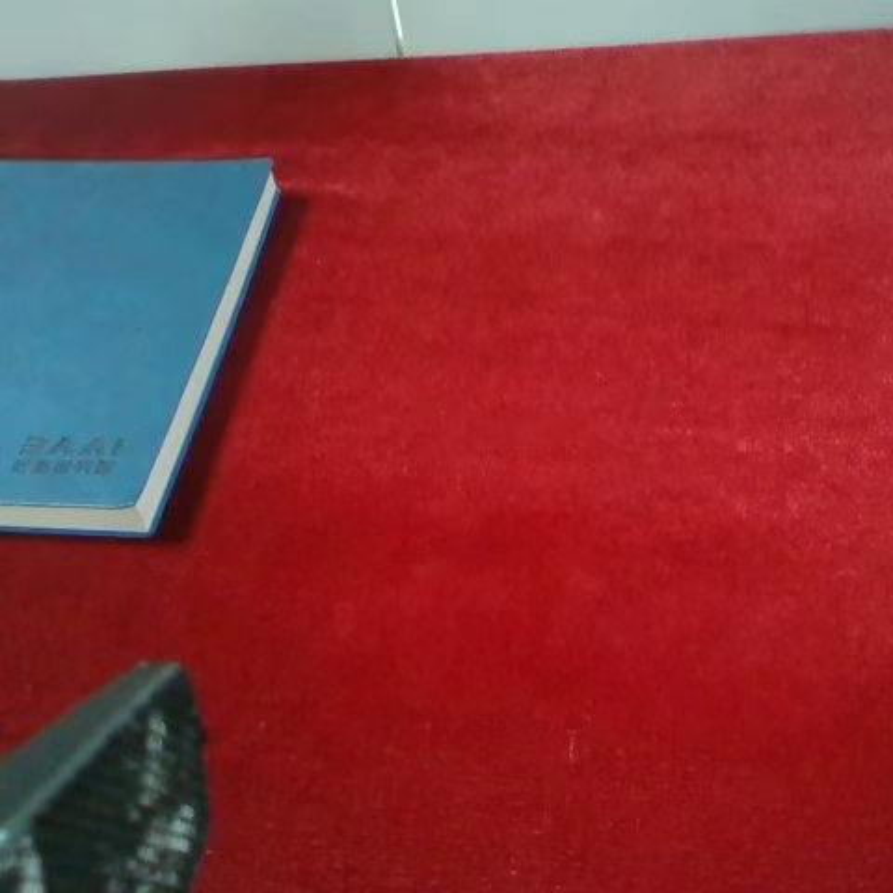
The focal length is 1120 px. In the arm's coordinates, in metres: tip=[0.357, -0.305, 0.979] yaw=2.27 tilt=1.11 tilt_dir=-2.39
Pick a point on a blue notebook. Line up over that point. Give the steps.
Blue notebook: at (112, 335)
Going straight down, the gripper lands: below the picture
Error right in the picture ≈ -0.228 m
Error up in the picture ≈ 0.295 m
Picture right, in the arm's axes = (cos(yaw), sin(yaw)) = (cos(2.27), sin(2.27)) = (-0.644, 0.765)
Picture up, in the arm's axes = (-sin(yaw), cos(yaw)) = (-0.765, -0.644)
Move = error right × picture right + error up × picture up = -0.228 × (-0.644, 0.765) + 0.295 × (-0.765, -0.644) = (-0.079, -0.364) m
Goal = tip + move = (0.357, -0.305) + (-0.079, -0.364) = (0.278, -0.669) m
Distance to move = √((-0.079)² + (-0.364)²) = 0.372 m
Lined up before moving (within 0.02 m)? 0.372 ≥ 0.02, so no
